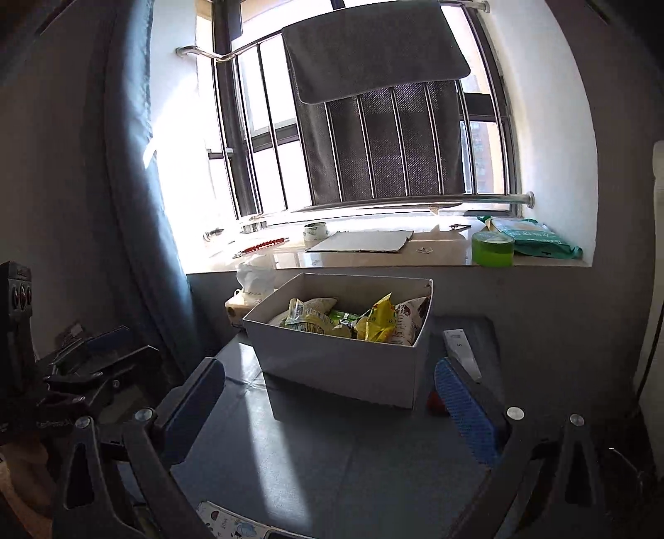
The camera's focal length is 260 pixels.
Between pixel (262,146) and pixel (412,283), the one more in the foreground is pixel (412,283).
The distance of pixel (412,283) from pixel (223,487) is about 458 mm.
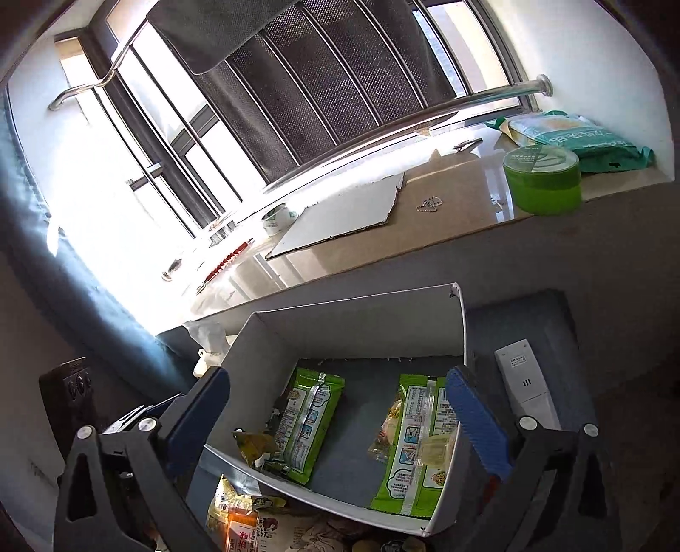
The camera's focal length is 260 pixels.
Between pixel (528,412) and pixel (556,251), the one more in the foreground is pixel (528,412).
The distance of pixel (431,437) from pixel (484,100) is about 702 mm.
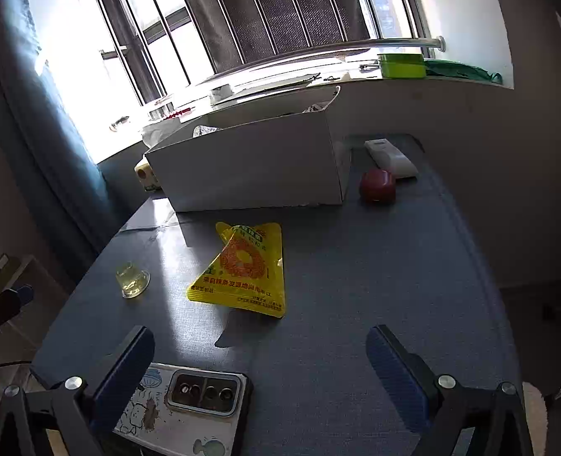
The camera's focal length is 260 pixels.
Between pixel (332,185) and pixel (400,262), the one more in the foreground is pixel (400,262).
The distance of pixel (400,262) from pixel (157,279) is about 276 mm.
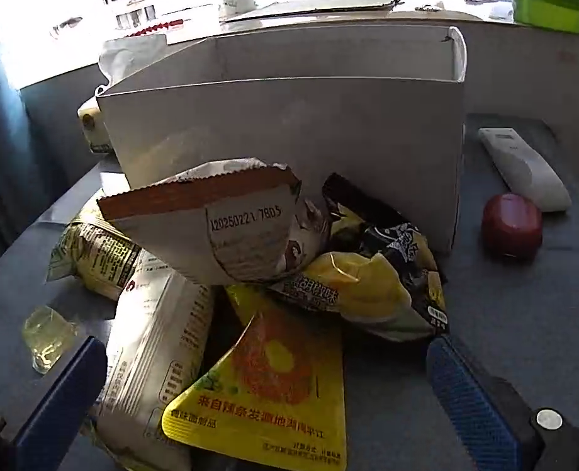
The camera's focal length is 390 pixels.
Between pixel (401,459) and pixel (102,134), the one more in the foreground is pixel (401,459).
The distance of pixel (420,354) from pixel (102,134) is about 464 mm.
